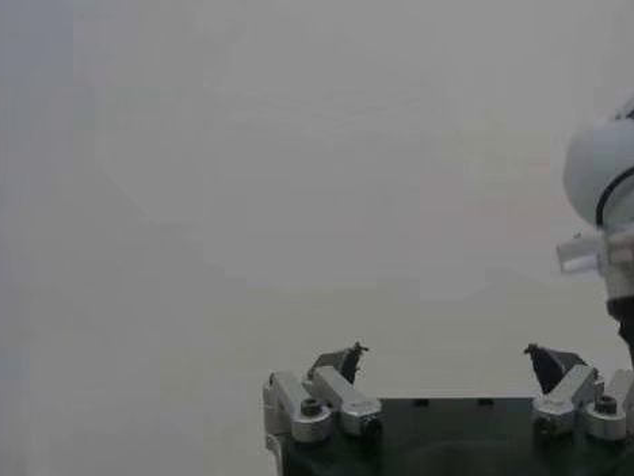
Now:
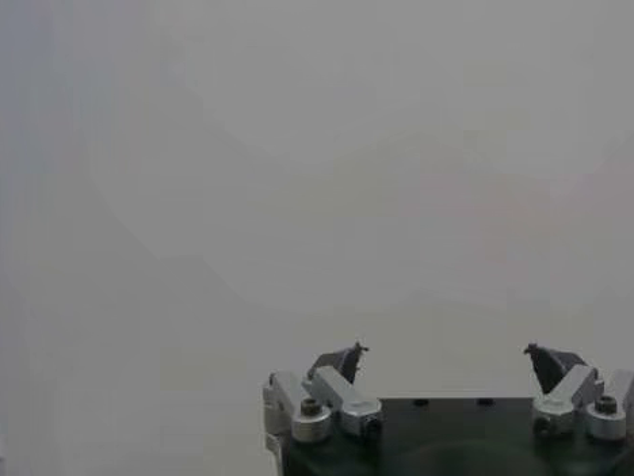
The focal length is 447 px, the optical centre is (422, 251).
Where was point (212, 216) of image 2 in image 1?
[188, 186]
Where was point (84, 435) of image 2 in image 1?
[53, 406]
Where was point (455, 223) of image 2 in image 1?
[437, 202]
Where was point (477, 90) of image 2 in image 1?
[464, 68]
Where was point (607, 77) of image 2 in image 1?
[595, 61]
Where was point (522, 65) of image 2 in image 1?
[510, 45]
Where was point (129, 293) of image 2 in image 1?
[101, 263]
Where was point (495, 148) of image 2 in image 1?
[479, 128]
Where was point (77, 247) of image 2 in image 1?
[48, 214]
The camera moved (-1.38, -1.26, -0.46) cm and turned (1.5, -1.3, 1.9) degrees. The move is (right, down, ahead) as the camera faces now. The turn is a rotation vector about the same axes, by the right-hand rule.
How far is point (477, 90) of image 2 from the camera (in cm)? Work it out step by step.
Same point in image 1: (464, 68)
Lens distortion: small
With the camera's turn undone = (464, 68) rotated by (-1.5, 1.3, -1.9) degrees = (468, 80)
Disparity in y = 80 − 90 = -10 px
Pixels from centre = 80 − 251 = -171 px
Depth = (focal length × move down − pixels from centre × move ahead) ÷ disparity = (447 × (-1.26) − (-171) × (-0.46)) ÷ (-10) = (-563.22 − 78.66) ÷ (-10) = -641.88 ÷ (-10) = 64.2 cm
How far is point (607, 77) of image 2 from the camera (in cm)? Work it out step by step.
Same point in image 1: (595, 61)
Lens distortion: small
With the camera's turn undone = (595, 61) rotated by (-1.5, 1.3, -1.9) degrees = (599, 67)
Disparity in y = 67 − 77 = -10 px
Pixels from centre = 67 − 251 = -184 px
Depth = (focal length × move down − pixels from centre × move ahead) ÷ disparity = (447 × (-1.26) − (-184) × (-0.46)) ÷ (-10) = (-563.22 − 84.64) ÷ (-10) = -647.86 ÷ (-10) = 64.8 cm
